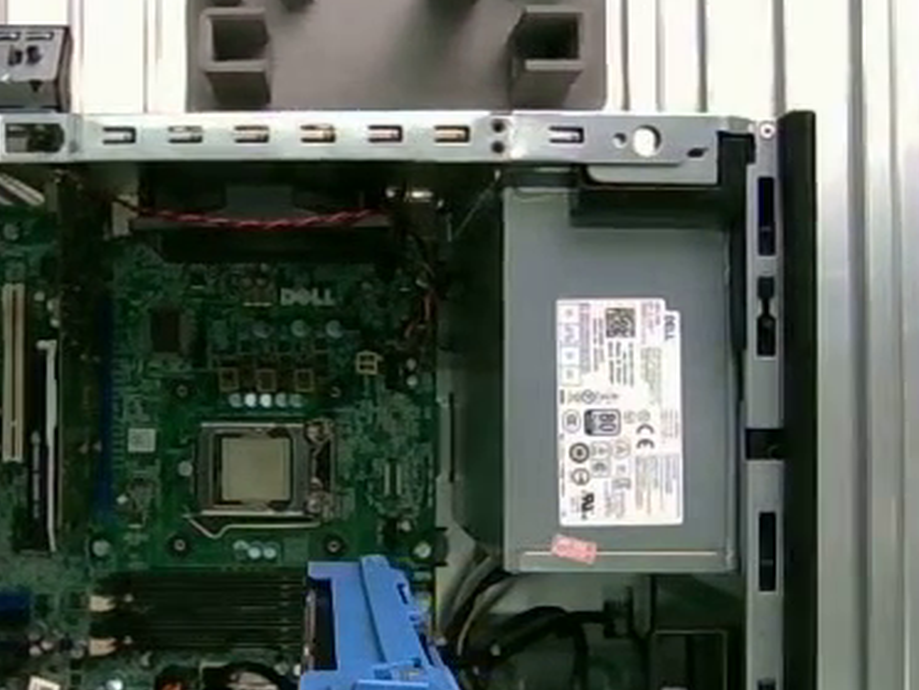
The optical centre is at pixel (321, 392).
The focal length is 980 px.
> Please state where the CPU socket is relative to the camera as three numbers (x, y, z) in cm, using axes x right, y down, z forward.
-3.1, 3.9, 47.0
